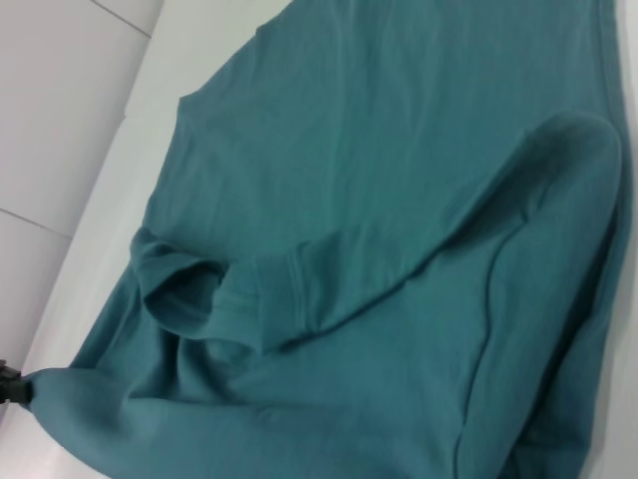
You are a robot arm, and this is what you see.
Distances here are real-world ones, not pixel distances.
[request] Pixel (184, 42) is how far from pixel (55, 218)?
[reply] They're about 37.3 cm apart.
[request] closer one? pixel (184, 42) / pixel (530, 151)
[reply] That's pixel (530, 151).
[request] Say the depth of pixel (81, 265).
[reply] Roughly 85.9 cm from the viewpoint.
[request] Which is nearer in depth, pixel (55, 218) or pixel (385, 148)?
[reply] The nearer one is pixel (385, 148).
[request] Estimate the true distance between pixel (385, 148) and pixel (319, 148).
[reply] 7.3 cm
